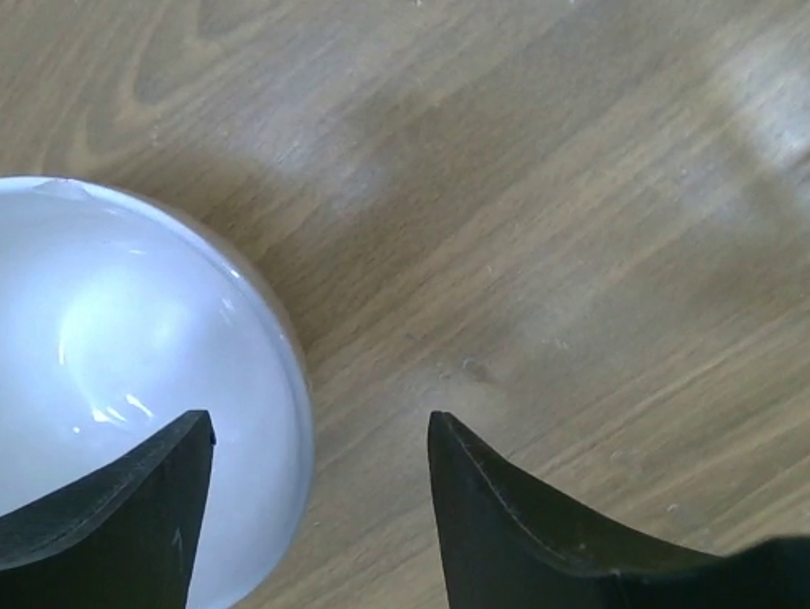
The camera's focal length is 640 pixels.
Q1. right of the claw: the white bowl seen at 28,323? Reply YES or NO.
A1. NO

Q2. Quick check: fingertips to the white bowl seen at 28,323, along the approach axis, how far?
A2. About 1.6 inches.

